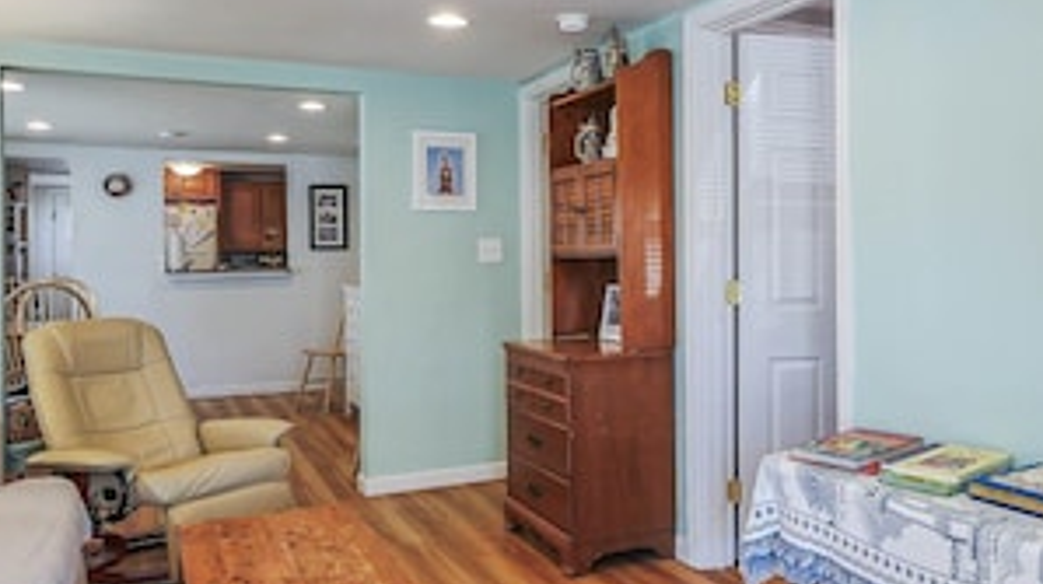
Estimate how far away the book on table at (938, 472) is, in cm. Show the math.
Opposite edges: (881, 468), (1008, 467)
True size ≈ 29.4 cm
Size in pixels = √((1008 - 881)² + (468 - 467)²) = 127 px
Focal length ≈ 920 px
Depth = focal length × true size / size in pixels = 920 × 29.4 / 127 = 213.0 cm
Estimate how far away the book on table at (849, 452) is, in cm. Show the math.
Opposite edges: (788, 453), (927, 443)
True size ≈ 35.9 cm
Size in pixels = √((927 - 788)² + (453 - 443)²) = 139 px
Depth = focal length × true size / size in pixels = 920 × 35.9 / 139 = 237.6 cm
